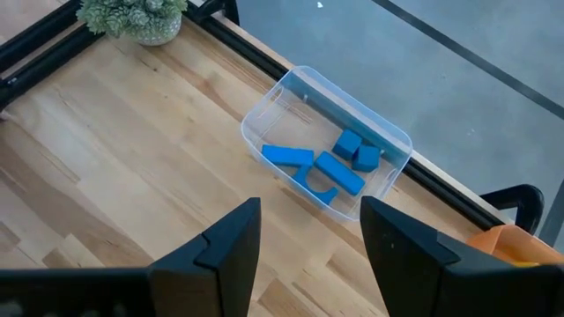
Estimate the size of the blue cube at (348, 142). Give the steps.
Actual span ≈ 3.9 cm
Opposite edges: (340, 156), (354, 133)
Apparent span = √((354 − 340)² + (156 − 133)²) = 27 px
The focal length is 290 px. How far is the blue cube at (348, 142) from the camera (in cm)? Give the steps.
Depth = focal length × actual span ÷ apparent span = 290 × 3.9 ÷ 27 = 41.9 cm
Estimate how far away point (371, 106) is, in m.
1.587
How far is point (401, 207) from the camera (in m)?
0.425
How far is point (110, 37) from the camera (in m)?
0.486
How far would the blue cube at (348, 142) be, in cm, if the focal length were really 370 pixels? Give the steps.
Depth = focal length × actual span ÷ apparent span = 370 × 3.9 ÷ 27 = 53.4 cm
